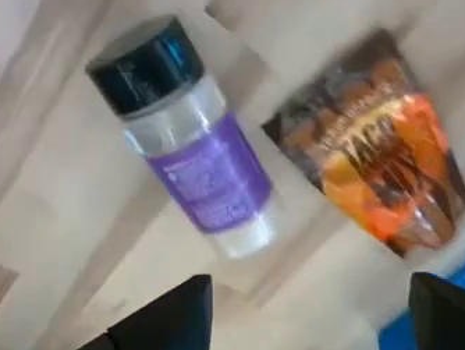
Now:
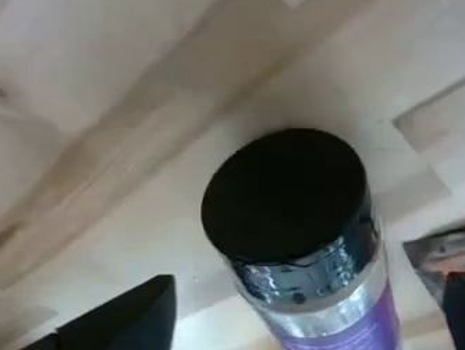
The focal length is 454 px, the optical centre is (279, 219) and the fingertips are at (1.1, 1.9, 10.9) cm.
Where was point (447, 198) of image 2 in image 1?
[269, 73]
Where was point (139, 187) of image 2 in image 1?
[58, 101]
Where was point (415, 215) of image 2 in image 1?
[257, 96]
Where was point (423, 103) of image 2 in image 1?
out of view
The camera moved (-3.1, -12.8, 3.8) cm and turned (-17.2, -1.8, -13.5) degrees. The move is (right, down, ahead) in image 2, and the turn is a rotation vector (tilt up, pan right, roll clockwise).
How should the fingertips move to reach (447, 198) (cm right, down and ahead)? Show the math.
Same point in image 1: (269, 73)
Lens distortion: small
Corrected for the turn = (269, 73) rotated by (17.2, 1.8, 13.5) degrees = (341, -94)
Parallax in y = -94 - 198 = -292 px
Pixels from centre = -94 - 219 = -313 px
Depth = (focal length · move down - pixels from centre · move ahead) / parallax = (454 · (-12.8) - (-313) · 3.8) / (-292) = (-5811.2 - (-1189.4)) / (-292) = -4621.8 / (-292) = 15.8 cm
Right of the camera = (x - centre x) · depth / focal length = (447 - 279) · 15.8 / 454 = 5.8 cm
Down from the camera = (y - centre y) · depth / focal length = (198 - 219) · 15.8 / 454 = -0.7 cm
Offset = (right, down, depth) - fingertips = (5.8, -0.7, 15.8) - (1.1, 1.9, 10.9) = (4.7, -2.6, 4.9) cm
Between the fingers? no
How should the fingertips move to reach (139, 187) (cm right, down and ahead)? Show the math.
Same point in image 1: (58, 101)
Lens distortion: small
Corrected for the turn = (58, 101) rotated by (17.2, 1.8, 13.5) degrees = (98, -115)
Parallax in y = -115 - 187 = -302 px
Pixels from centre = -115 - 219 = -334 px
Depth = (focal length · move down - pixels from centre · move ahead) / parallax = (454 · (-12.8) - (-334) · 3.8) / (-302) = (-5811.2 - (-1269.2)) / (-302) = -4542 / (-302) = 15.0 cm
Right of the camera = (x - centre x) · depth / focal length = (139 - 279) · 15.0 / 454 = -4.6 cm
Down from the camera = (y - centre y) · depth / focal length = (187 - 219) · 15.0 / 454 = -1.1 cm
Offset = (right, down, depth) - fingertips = (-4.6, -1.1, 15.0) - (1.1, 1.9, 10.9) = (-5.7, -3.0, 4.1) cm
Between the fingers? no
